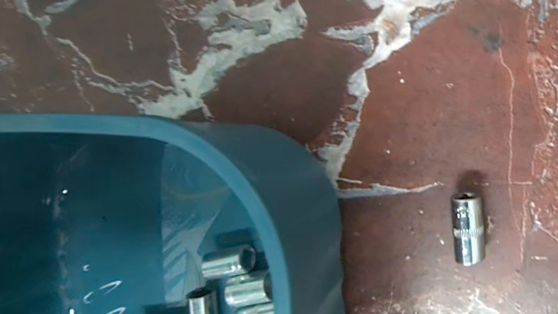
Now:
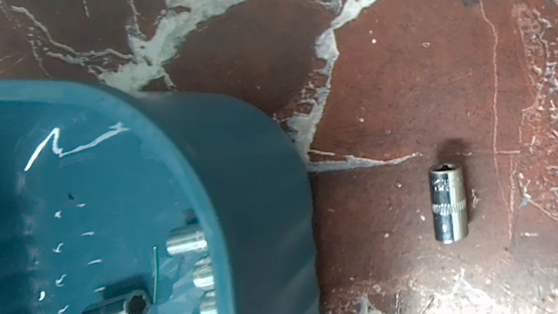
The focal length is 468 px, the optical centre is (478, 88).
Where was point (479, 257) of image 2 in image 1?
[493, 278]
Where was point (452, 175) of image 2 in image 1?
[472, 202]
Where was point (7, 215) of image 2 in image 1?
[44, 236]
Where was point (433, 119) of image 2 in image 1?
[453, 152]
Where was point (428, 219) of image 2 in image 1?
[448, 243]
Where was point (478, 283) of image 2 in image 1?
[491, 302]
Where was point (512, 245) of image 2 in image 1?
[523, 268]
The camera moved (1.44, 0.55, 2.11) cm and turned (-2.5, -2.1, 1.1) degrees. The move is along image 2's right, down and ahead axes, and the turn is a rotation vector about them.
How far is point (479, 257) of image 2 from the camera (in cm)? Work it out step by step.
Match in image 1: (493, 278)
Lens distortion: small, but non-square pixels can throw off triangulation
Depth ≈ 18.0 cm
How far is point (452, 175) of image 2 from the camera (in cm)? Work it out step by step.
Match in image 1: (472, 202)
Lens distortion: small, but non-square pixels can throw off triangulation
Depth ≈ 16.8 cm
